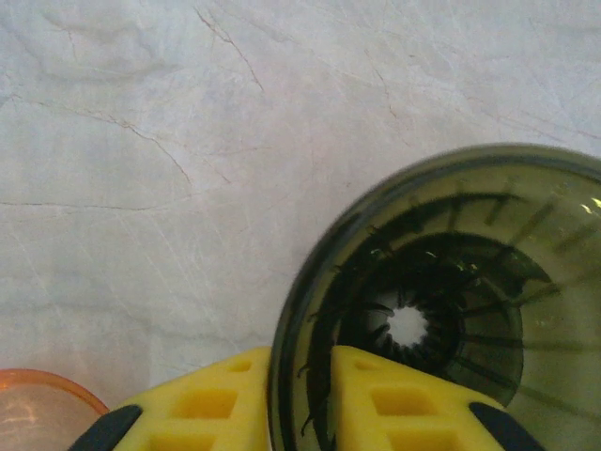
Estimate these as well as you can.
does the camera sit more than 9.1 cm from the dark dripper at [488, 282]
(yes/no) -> Yes
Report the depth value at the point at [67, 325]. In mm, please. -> 159 mm from the camera.
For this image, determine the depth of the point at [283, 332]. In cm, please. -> I'd say 7.6 cm.
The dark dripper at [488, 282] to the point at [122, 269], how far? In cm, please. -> Roughly 14.6 cm.
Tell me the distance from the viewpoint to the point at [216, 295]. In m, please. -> About 0.160 m from the camera.
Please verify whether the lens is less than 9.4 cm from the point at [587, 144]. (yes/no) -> No
